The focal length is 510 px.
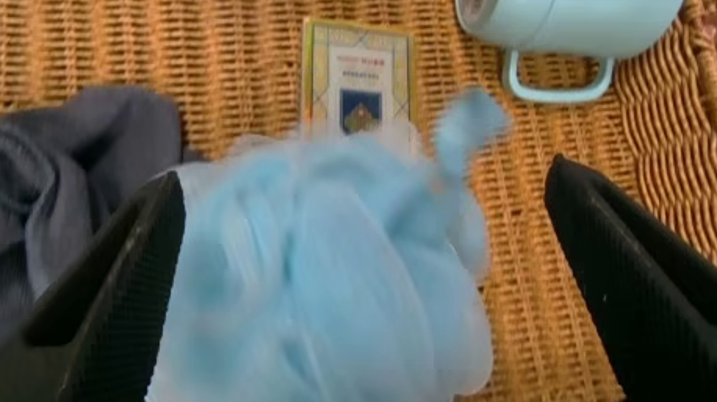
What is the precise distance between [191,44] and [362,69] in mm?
92

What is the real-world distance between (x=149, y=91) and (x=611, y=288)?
0.703 feet

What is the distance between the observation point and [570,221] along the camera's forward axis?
11.4 centimetres

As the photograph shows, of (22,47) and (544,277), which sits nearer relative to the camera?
(22,47)

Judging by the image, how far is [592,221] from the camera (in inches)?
4.07

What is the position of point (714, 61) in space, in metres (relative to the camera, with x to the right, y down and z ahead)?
(0.187, -0.074, 0.277)

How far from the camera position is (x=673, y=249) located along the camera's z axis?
0.09 metres

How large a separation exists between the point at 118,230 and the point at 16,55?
0.20 m

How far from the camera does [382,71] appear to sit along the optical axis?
272 millimetres

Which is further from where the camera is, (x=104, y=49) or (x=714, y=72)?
(x=714, y=72)

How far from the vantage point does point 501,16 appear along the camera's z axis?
0.874 feet

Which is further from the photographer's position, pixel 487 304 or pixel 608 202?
pixel 487 304

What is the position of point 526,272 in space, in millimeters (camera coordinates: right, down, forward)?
(94, 40, 291)

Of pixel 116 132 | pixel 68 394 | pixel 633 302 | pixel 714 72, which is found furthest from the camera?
pixel 714 72

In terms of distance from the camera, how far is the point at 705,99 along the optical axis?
0.28 metres

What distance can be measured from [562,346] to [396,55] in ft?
0.61

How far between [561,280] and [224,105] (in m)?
0.21

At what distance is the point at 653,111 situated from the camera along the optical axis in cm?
30.7

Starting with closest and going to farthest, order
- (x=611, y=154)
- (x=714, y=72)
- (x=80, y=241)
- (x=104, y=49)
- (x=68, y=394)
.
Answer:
(x=68, y=394) < (x=80, y=241) < (x=104, y=49) < (x=714, y=72) < (x=611, y=154)

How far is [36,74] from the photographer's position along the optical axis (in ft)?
0.78

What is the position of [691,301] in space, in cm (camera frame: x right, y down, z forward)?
(5.5, 1.7, 8.7)

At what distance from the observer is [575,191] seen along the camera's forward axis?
0.361 feet

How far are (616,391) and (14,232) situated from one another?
0.31m
